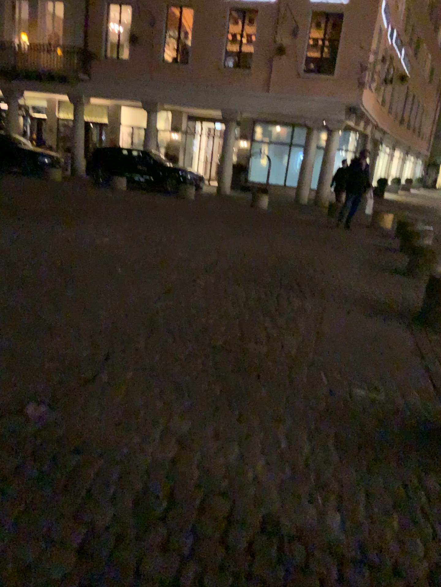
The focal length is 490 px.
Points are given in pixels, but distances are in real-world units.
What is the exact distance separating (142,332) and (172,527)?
1692 mm

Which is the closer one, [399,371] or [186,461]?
[186,461]

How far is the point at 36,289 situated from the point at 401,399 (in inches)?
103

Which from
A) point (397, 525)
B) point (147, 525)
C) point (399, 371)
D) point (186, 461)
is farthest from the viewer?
point (399, 371)

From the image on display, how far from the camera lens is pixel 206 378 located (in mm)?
2615

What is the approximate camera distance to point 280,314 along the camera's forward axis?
395 centimetres

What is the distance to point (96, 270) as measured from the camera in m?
4.34

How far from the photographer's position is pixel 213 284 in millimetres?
4523

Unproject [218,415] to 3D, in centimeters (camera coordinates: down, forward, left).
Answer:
(59, 225, 1)

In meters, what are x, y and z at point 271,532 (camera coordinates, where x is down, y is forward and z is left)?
(0.80, 1.58, -0.17)

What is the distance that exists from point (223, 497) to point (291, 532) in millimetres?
260

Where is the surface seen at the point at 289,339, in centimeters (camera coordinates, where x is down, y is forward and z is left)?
(36, 340, -49)

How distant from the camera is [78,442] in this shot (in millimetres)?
1897

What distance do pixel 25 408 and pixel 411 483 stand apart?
5.31ft

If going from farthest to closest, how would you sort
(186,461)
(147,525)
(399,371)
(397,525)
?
(399,371) → (186,461) → (397,525) → (147,525)

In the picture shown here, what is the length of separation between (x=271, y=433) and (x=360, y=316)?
229 centimetres

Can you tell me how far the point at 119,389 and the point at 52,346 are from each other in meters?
0.61

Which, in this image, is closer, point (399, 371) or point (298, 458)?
point (298, 458)

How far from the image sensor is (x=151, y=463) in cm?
183

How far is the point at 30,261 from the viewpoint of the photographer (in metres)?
4.32

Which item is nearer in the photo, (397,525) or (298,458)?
(397,525)

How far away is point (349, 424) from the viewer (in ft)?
7.63

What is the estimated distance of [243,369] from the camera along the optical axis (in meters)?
2.80
